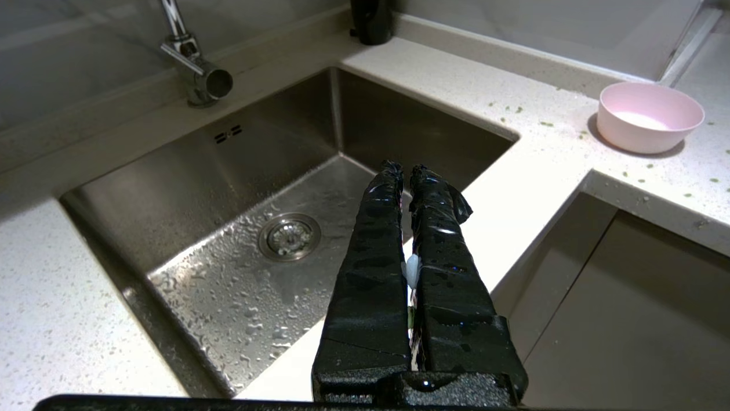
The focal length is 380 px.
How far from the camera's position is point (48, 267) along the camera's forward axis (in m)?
0.38

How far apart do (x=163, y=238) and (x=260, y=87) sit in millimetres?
291

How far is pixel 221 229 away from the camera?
0.65m

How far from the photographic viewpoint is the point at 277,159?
2.265ft

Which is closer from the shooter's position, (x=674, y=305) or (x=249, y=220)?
(x=674, y=305)

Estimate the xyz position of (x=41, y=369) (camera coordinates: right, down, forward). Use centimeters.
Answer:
(-26.2, 13.3, 30.1)

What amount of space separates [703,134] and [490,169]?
1.027 ft

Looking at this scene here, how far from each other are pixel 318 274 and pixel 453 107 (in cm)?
33.4

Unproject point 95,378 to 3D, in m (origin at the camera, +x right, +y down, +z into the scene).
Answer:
(-0.213, 0.136, 0.293)

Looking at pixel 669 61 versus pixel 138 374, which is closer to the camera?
pixel 138 374

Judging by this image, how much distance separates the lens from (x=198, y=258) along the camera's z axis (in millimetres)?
609

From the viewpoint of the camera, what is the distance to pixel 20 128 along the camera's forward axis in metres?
0.51

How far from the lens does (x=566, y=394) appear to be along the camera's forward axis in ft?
2.43

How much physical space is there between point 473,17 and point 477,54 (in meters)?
0.06

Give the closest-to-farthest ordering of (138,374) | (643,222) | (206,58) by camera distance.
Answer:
(138,374) → (643,222) → (206,58)

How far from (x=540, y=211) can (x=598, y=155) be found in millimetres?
148

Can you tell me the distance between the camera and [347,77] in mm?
698

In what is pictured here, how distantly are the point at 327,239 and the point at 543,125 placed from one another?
37.7 cm

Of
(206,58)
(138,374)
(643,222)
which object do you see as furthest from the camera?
(206,58)

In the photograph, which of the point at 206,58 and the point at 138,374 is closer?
the point at 138,374

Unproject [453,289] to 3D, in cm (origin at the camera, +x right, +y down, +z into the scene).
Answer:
(2.1, 2.0, 8.8)

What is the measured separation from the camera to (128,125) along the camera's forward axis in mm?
571

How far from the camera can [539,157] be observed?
1.589ft
